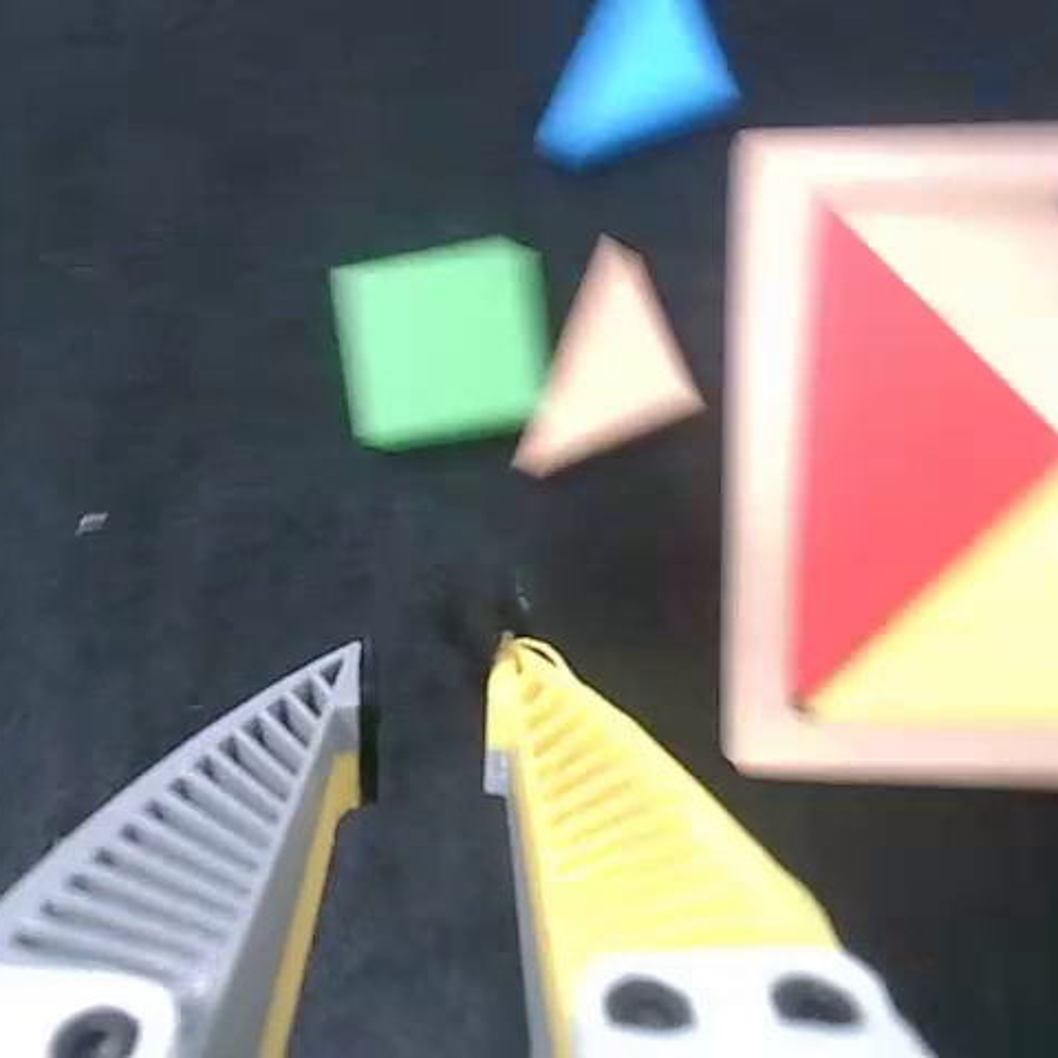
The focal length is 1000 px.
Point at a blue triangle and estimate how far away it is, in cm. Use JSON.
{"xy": [635, 87], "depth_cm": 19.0}
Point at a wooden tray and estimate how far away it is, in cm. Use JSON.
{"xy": [759, 439], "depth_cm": 18.4}
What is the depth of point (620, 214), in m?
0.196
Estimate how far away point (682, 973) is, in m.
0.075
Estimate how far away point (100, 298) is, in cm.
20.6
